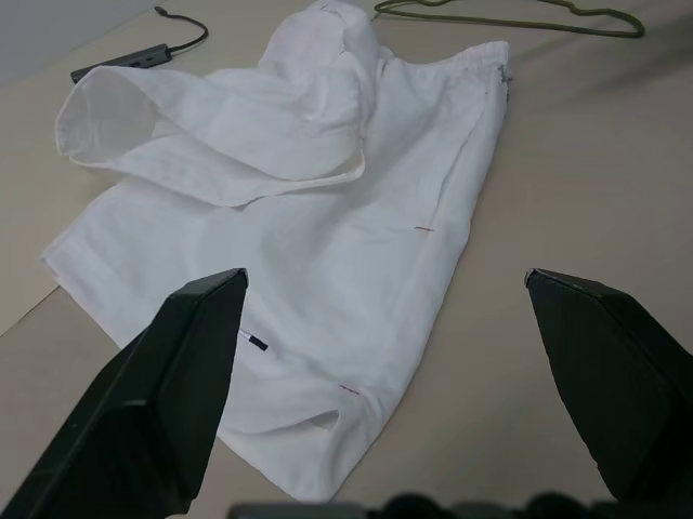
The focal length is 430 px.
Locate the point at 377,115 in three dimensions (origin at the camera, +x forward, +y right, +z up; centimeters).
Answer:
(32.2, 2.5, 11.0)

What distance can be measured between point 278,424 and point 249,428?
13 millimetres

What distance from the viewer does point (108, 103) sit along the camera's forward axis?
0.32m

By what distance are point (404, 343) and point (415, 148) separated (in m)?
0.15

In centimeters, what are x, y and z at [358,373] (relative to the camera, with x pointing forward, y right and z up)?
(19.6, 0.7, -5.2)

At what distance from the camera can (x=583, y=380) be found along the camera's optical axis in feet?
0.26

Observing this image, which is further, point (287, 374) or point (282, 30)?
point (282, 30)

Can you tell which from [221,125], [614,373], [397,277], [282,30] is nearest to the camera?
[614,373]

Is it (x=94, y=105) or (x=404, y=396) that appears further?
(x=94, y=105)

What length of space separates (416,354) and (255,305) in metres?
0.09

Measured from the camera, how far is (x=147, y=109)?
1.071 feet

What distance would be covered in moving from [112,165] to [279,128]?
124 mm

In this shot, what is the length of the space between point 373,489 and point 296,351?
0.07 meters

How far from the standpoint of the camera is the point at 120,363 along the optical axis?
0.07 meters

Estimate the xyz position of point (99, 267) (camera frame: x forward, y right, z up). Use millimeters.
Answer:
(270, -156, -4)

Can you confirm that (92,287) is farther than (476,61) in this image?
No

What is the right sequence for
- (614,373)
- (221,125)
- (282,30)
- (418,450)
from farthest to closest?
(282,30) > (221,125) > (418,450) > (614,373)

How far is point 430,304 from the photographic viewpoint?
0.709ft

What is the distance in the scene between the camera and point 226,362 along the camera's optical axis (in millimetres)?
88

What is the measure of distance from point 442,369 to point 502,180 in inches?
5.65

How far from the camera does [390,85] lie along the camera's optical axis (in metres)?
0.34

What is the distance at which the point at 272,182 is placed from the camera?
292 mm

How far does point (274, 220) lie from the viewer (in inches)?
10.54
